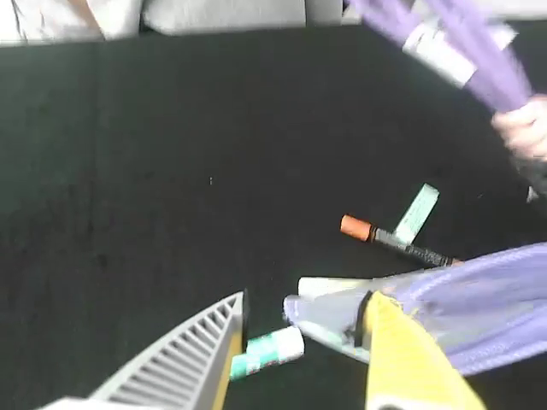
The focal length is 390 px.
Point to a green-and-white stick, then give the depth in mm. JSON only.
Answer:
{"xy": [267, 354], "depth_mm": 305}

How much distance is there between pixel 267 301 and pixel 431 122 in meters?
0.244

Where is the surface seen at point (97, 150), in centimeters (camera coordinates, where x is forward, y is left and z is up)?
(36.1, 15.4, 4.7)

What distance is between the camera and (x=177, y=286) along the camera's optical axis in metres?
0.320

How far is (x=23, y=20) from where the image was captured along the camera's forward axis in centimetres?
43.6

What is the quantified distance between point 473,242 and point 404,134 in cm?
12.0

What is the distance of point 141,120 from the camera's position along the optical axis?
0.375 meters

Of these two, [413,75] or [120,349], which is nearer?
[120,349]

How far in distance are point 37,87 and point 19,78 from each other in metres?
0.022

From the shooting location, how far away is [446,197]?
36.4cm

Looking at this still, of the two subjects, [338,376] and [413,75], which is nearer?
[338,376]

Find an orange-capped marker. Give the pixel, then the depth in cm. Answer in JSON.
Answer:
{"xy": [390, 241], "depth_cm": 34.5}

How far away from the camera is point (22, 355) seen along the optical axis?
0.966 feet

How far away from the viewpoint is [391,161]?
37.6cm

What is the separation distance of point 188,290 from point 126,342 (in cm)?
5.9

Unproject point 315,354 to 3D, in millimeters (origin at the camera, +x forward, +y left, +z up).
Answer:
(307, -40, -121)

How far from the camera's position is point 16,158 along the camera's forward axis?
35.4cm

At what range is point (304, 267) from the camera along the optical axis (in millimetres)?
332
